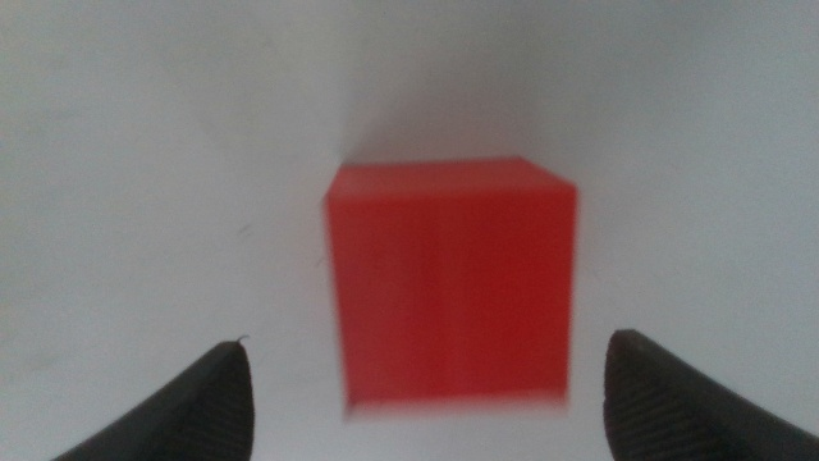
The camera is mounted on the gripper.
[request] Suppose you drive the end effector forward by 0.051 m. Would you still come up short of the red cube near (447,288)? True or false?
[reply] false
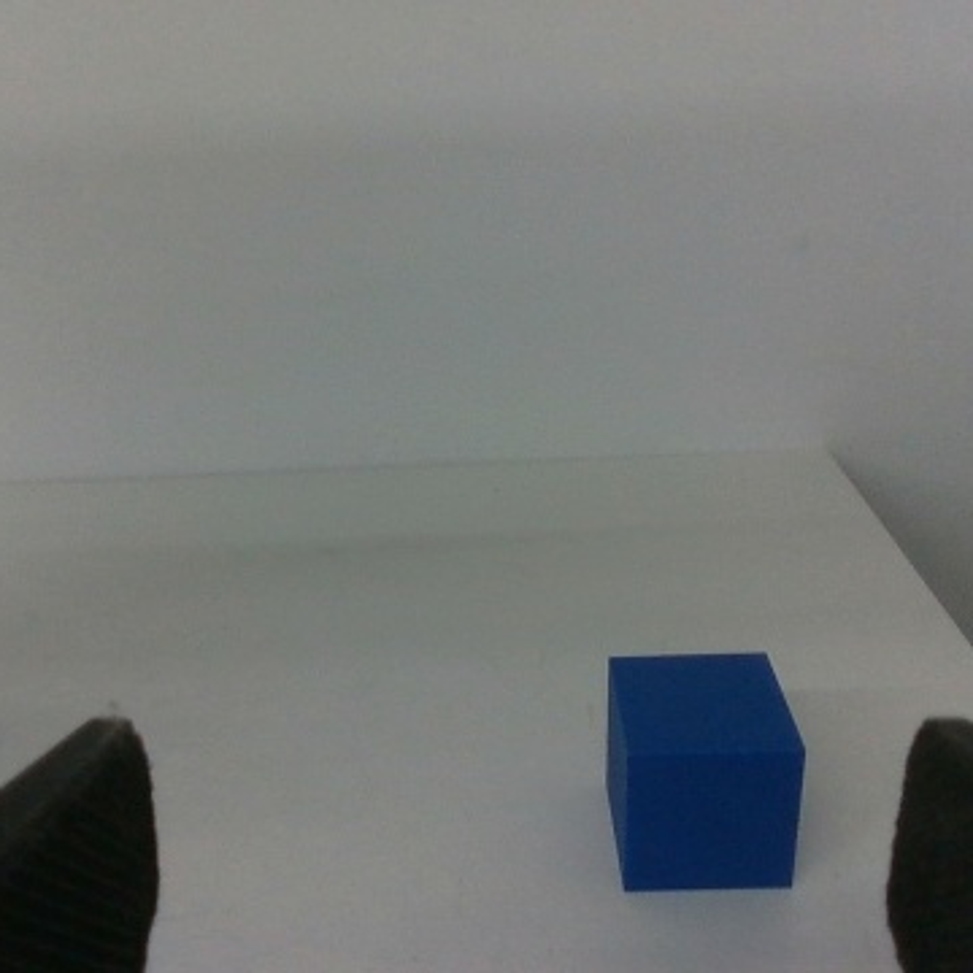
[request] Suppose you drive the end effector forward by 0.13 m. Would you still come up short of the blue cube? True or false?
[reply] true
